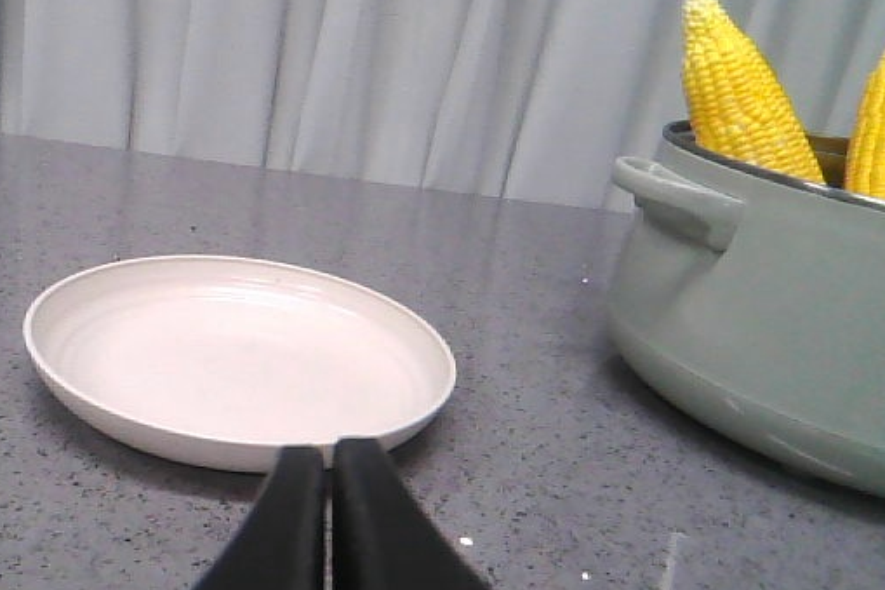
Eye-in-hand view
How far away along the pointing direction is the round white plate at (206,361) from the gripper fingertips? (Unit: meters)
approximately 0.274 meters
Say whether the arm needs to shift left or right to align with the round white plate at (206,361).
left
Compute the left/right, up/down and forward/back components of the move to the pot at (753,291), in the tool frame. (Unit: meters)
0.196 meters to the right / 0.075 meters down / 0.254 meters forward
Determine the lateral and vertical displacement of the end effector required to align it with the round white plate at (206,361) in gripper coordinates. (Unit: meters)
0.051 meters to the left / 0.118 meters down
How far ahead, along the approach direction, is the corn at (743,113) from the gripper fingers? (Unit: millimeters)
approximately 320 millimeters
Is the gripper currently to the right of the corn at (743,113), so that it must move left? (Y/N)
N
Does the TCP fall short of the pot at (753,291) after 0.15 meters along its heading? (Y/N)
Y
